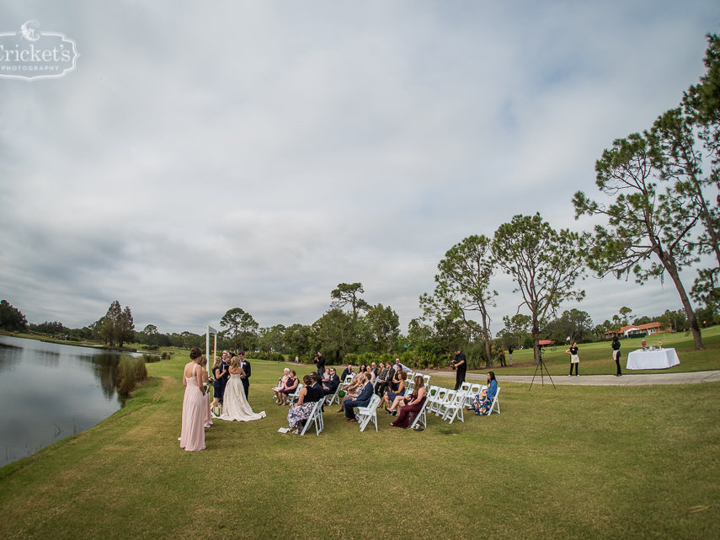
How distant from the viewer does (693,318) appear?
20.9 m

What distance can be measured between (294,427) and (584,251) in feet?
83.1

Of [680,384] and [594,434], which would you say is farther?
[680,384]

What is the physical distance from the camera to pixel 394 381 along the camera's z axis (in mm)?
11281

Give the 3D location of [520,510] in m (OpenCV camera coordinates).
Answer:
(1.83, 2.75, 4.23)

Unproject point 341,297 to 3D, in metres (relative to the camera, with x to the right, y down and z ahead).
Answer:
(-2.89, 4.44, 58.98)

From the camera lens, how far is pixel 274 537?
3821 millimetres

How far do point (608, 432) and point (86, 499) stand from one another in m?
8.67

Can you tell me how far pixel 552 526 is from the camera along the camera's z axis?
3.86 m

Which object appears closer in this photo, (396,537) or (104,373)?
(396,537)

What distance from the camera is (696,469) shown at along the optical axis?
193 inches

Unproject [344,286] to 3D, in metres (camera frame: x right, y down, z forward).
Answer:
(-2.49, 2.72, 59.03)

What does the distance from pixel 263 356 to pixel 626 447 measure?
166 feet

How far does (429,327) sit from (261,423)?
2631 centimetres

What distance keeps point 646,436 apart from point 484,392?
4.36m

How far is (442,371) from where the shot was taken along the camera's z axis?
29.7 m

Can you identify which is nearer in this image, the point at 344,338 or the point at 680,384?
the point at 680,384

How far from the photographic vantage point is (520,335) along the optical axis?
256 feet

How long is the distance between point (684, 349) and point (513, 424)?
64.8 feet

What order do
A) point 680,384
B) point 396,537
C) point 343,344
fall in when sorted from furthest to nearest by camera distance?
point 343,344 > point 680,384 > point 396,537

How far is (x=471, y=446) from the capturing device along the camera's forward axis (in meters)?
7.09

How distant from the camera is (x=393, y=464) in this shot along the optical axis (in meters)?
6.05

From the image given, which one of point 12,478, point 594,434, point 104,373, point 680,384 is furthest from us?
point 104,373
